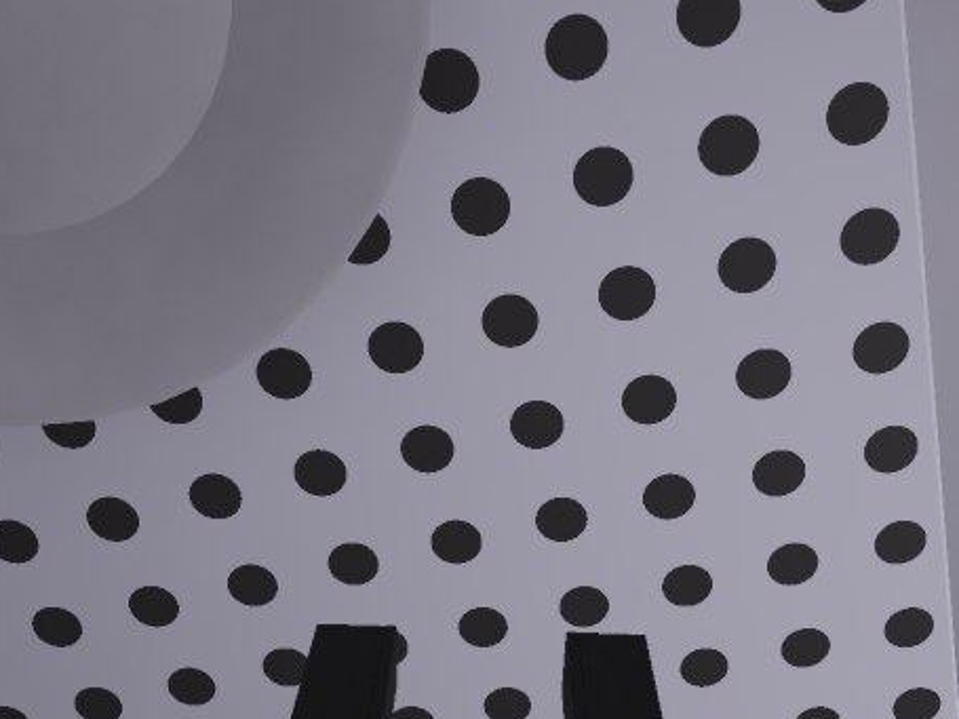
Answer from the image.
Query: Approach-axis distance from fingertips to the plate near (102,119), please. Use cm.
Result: 13.1 centimeters
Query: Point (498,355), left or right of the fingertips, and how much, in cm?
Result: 0.2 centimeters right
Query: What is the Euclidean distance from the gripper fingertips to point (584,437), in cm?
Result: 14.1 centimeters
